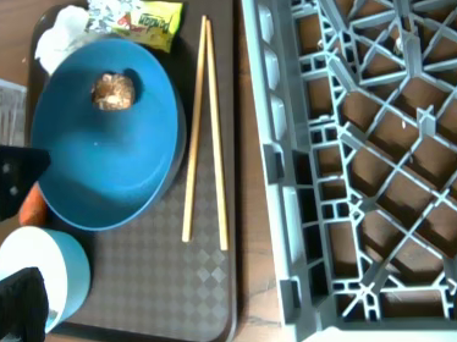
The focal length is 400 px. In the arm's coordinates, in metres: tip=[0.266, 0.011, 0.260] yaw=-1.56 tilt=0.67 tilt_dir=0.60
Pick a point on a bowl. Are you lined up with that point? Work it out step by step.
Bowl: pixel (115, 149)
Where the gripper would land if lowered vertically: (379, 229)
Error right in the image ≈ -0.291 m
Error up in the image ≈ 0.080 m
Image right, in the arm's axes = (cos(yaw), sin(yaw)) = (cos(-1.56), sin(-1.56)) = (0.011, -1.000)
Image up, in the arm's axes = (-sin(yaw), cos(yaw)) = (1.000, 0.011)
Move = error right × image right + error up × image up = -0.291 × (0.011, -1.000) + 0.080 × (1.000, 0.011) = (0.077, 0.292) m
Goal = tip + move = (0.266, 0.011) + (0.077, 0.292) = (0.343, 0.303) m
Length of the move = √(0.077² + 0.292²) = 0.302 m
Lined up (within 0.02 m)? 0.302 ≥ 0.02, so no
